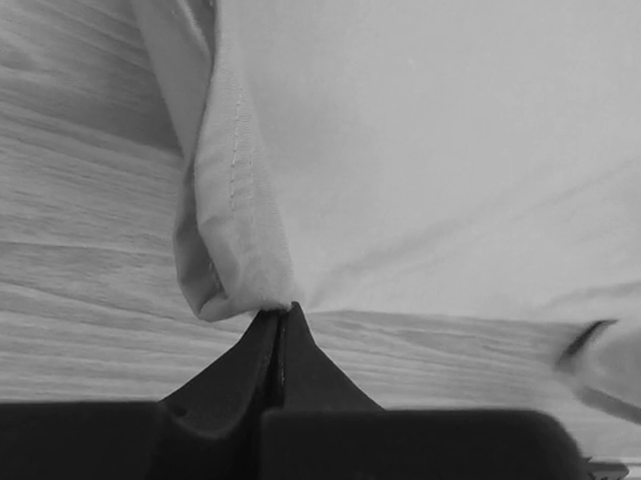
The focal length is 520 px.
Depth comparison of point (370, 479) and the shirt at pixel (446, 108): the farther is the shirt at pixel (446, 108).
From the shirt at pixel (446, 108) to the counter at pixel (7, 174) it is 15.8 cm.
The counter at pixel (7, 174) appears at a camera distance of 16.1 cm.
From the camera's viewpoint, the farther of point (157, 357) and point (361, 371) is point (361, 371).
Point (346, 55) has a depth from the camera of 17.8 cm.
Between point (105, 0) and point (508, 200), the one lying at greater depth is point (508, 200).
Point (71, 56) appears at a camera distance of 14.8 cm.
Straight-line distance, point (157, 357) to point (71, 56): 13.6 cm.
